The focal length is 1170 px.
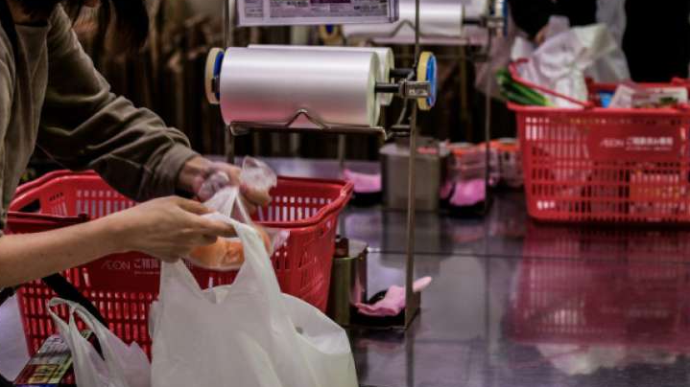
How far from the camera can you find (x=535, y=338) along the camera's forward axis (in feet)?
7.47

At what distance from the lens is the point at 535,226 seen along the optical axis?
10.2 ft

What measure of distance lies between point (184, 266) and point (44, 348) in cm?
34

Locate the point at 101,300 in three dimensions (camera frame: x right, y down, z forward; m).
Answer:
(-0.42, 0.18, 2.03)

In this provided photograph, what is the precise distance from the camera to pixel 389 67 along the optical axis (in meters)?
2.22

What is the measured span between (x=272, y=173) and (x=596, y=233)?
4.46ft

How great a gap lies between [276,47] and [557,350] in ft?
2.56

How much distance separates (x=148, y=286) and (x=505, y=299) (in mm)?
851

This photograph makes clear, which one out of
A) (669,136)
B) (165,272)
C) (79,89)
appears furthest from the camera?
(669,136)

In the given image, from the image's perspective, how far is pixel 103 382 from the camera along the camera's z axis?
1710 millimetres

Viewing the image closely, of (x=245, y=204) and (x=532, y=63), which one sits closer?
(x=245, y=204)

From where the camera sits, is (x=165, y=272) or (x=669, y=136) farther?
(x=669, y=136)

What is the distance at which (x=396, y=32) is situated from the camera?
3.18 metres

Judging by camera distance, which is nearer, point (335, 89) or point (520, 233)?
point (335, 89)

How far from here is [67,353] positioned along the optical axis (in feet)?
5.95

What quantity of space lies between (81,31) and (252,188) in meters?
0.41

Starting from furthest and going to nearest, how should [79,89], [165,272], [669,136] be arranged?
[669,136]
[79,89]
[165,272]

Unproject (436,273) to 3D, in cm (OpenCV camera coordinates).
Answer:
(21, 19, 271)

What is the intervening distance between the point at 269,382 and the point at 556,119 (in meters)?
1.62

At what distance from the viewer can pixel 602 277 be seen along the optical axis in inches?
105

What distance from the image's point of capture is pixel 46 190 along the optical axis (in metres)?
2.35

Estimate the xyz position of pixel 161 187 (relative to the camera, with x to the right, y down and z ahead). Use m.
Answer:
(-0.31, -0.01, 1.97)

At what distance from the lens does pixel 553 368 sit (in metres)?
2.11
